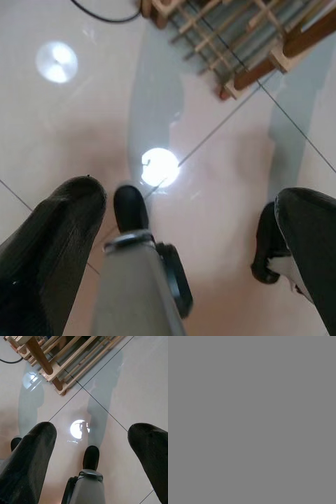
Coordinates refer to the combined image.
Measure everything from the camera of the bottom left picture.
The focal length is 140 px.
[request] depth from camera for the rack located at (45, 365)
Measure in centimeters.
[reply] 37.5 cm
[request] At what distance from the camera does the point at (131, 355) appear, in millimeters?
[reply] 671 mm
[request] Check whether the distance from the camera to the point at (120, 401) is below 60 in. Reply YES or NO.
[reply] YES
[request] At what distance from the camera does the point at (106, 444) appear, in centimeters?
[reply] 67.5 cm
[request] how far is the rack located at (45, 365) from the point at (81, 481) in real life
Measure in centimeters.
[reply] 30.5 cm
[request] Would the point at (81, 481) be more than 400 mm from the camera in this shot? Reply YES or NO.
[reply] NO
